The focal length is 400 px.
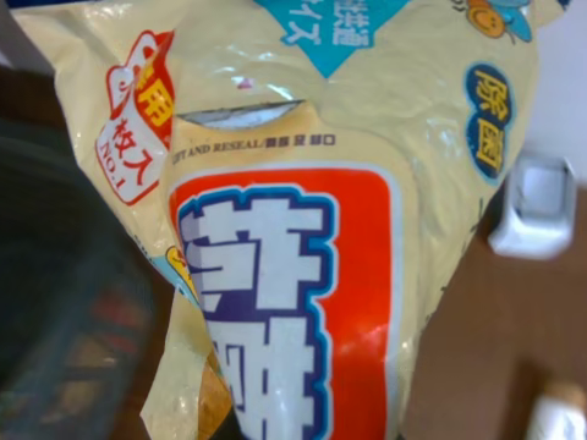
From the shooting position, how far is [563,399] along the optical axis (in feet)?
1.514

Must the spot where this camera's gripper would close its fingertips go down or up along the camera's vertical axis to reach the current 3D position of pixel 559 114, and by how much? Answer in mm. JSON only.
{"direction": "up", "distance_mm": 169}

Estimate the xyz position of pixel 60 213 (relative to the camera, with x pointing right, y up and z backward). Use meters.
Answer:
(-0.303, 0.009, -0.528)

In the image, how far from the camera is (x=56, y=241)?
0.513 metres

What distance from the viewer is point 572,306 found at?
1.737 ft

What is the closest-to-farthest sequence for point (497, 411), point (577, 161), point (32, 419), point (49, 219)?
1. point (32, 419)
2. point (497, 411)
3. point (49, 219)
4. point (577, 161)

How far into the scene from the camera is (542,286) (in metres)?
0.538

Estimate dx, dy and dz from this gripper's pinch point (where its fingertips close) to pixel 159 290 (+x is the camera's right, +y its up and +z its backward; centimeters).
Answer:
(-17.3, -5.5, -41.6)

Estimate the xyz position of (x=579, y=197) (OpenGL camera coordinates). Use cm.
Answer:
(44.5, 3.5, -59.3)

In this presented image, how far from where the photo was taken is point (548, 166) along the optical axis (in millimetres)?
508

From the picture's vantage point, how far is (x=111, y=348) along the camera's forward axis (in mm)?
445

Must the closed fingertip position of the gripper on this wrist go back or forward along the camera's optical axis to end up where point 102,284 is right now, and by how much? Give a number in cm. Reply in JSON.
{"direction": "forward", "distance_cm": 38.4}

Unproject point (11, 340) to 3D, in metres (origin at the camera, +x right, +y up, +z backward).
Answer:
(-0.321, -0.137, -0.463)

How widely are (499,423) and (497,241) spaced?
23.2cm

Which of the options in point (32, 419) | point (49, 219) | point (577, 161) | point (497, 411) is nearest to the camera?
point (32, 419)

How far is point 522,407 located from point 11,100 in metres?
0.831

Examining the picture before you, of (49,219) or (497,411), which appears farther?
(49,219)

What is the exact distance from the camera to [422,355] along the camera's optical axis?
498mm

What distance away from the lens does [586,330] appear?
0.517 meters

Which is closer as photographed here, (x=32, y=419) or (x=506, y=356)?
(x=32, y=419)

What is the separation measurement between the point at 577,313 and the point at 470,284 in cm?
15.5

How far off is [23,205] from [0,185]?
1.81 inches

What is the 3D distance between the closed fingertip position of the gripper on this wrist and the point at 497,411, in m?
0.498

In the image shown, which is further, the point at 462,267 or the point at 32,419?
the point at 462,267

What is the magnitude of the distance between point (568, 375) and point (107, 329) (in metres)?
0.574

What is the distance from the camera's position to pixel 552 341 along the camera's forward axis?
51.0 centimetres

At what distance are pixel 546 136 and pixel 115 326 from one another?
602 millimetres
